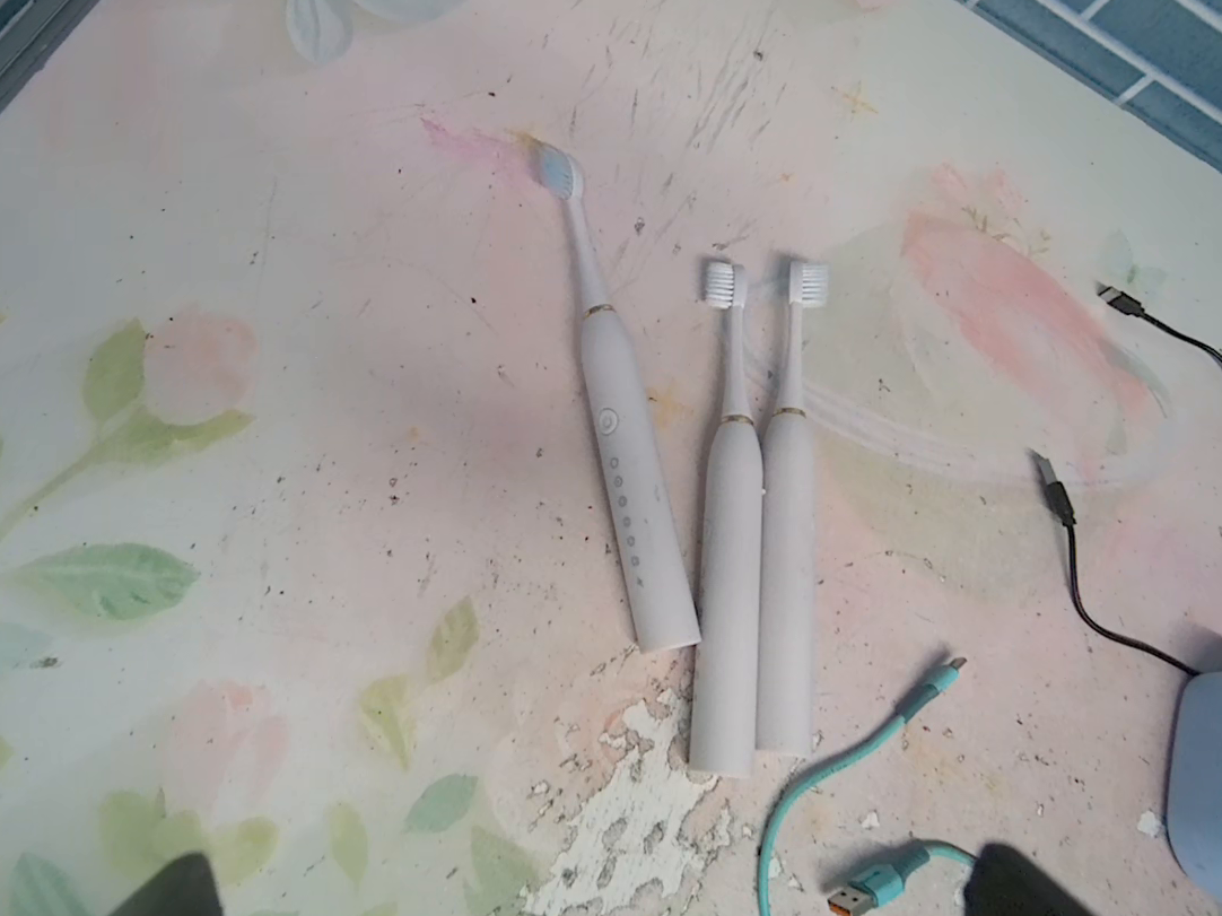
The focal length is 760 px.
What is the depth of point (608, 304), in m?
0.336
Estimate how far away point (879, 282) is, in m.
0.397
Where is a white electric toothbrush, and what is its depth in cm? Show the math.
Position in the image: (786, 514)
Edges: (782, 753), (799, 261)
Size in the image = sqrt((799 - 782)**2 + (753 - 261)**2) = 492 px
Physical size ~ 21.1 cm
Distance from the camera = focal length * physical size / size in the image = 760 * 21.1 / 492 = 32.6 cm
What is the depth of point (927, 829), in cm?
32.0
